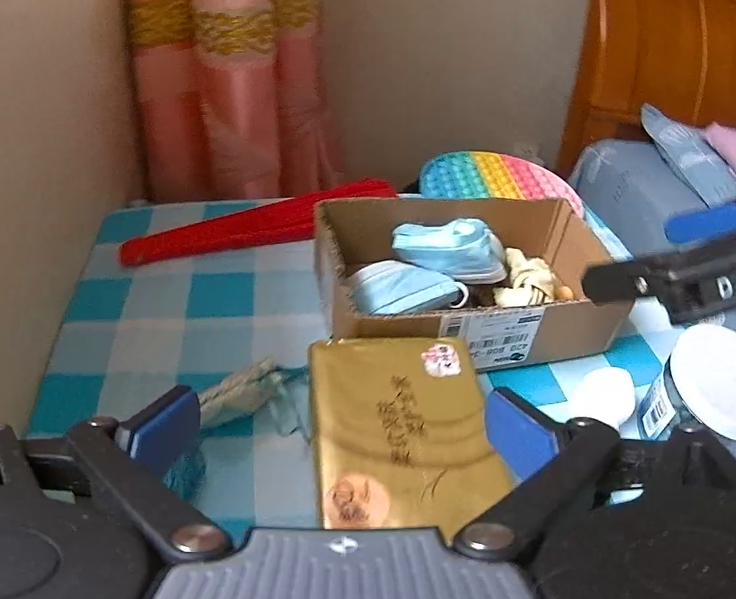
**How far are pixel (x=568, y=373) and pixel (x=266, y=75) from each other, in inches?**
Roughly 16.7 inches.

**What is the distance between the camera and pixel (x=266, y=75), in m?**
Close to 0.494 meters.

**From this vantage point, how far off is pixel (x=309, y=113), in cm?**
Roughly 64.2 centimeters from the viewpoint.

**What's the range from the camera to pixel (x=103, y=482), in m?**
0.071 meters, roughly.

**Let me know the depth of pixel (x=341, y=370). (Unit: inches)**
I'd estimate 10.5 inches.

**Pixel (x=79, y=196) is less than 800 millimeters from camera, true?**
yes

